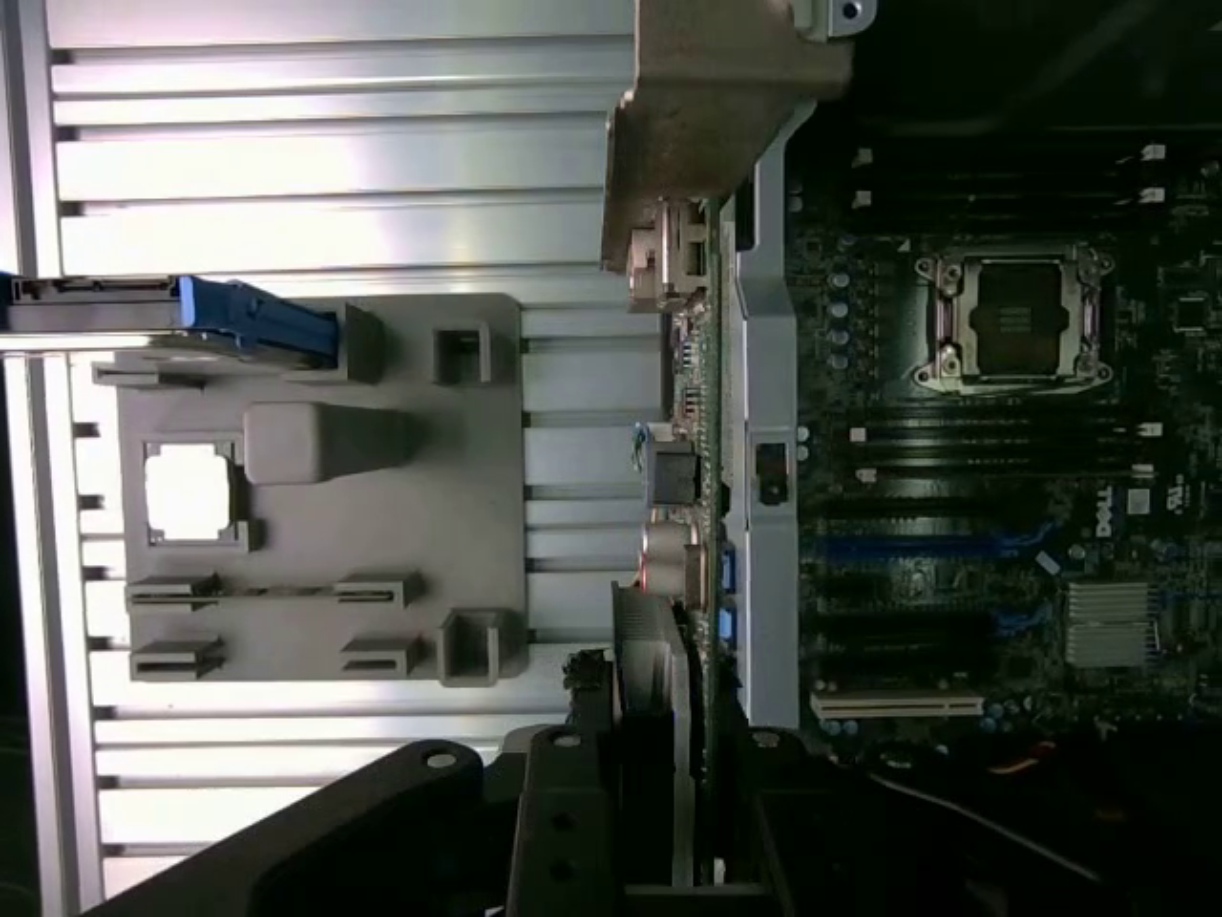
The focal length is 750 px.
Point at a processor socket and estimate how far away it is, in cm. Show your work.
Pixel: (1012, 306)
Endpoints: (931, 323), (1099, 319)
Size in the image = √((1099 − 931)² + (323 − 319)²) = 168 px
True size ≈ 8.6 cm
Distance from the camera = focal length × true size ÷ size in the image = 750 × 8.6 ÷ 168 = 38.4 cm
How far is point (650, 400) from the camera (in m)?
0.404
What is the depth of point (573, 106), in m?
0.394
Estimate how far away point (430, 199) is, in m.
0.400
